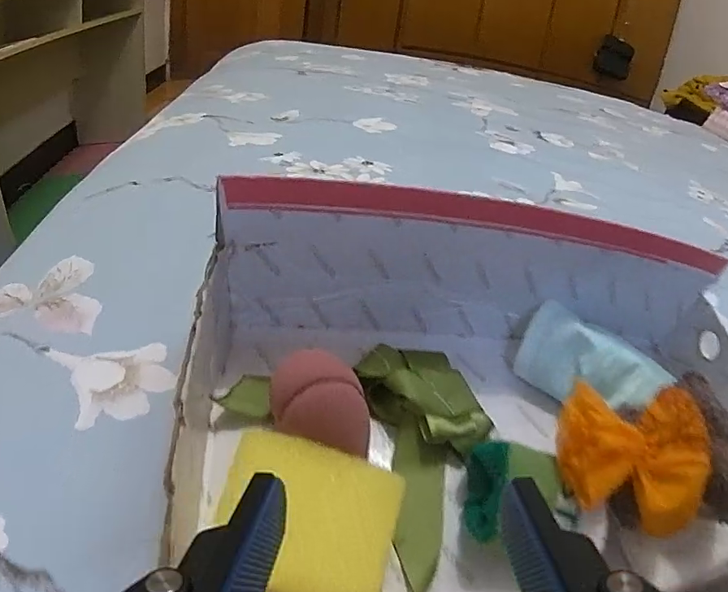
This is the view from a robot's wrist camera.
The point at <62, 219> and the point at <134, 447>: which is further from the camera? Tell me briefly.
The point at <62, 219> is the more distant one.

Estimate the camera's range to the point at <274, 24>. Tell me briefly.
284.2 centimetres.

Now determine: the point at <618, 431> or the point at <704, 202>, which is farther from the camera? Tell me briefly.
Probably the point at <704, 202>.

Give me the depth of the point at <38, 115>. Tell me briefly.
About 153.9 centimetres from the camera.

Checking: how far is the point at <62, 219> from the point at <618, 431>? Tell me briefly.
They're about 43.1 centimetres apart.

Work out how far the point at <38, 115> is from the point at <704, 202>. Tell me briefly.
roughly 207.3 centimetres

